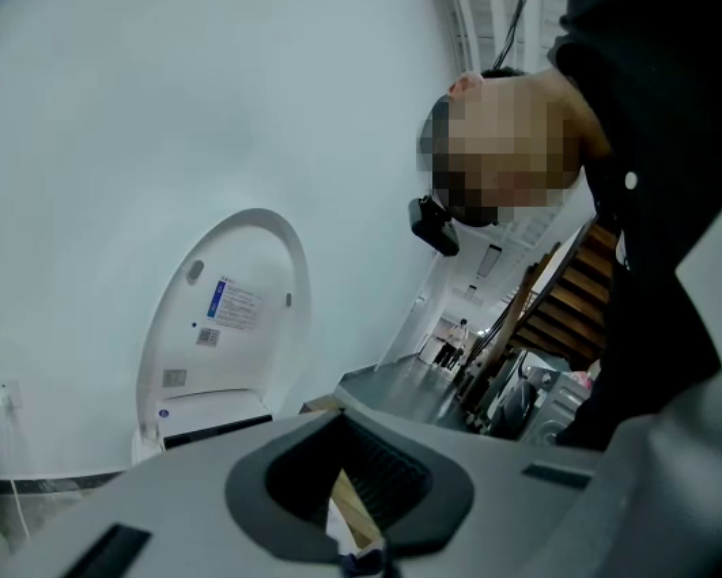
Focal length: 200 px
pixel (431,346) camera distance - 524 cm
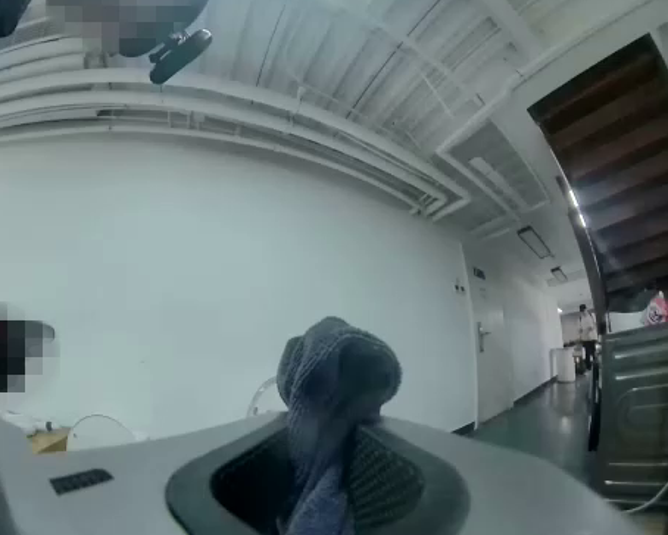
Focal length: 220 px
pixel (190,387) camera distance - 84 cm
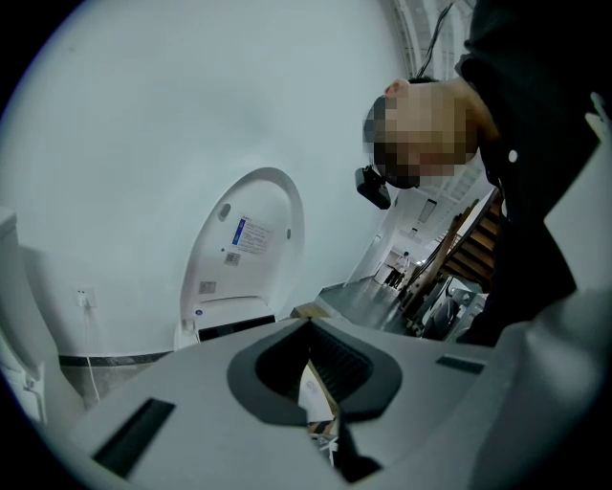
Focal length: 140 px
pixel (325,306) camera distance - 146 cm
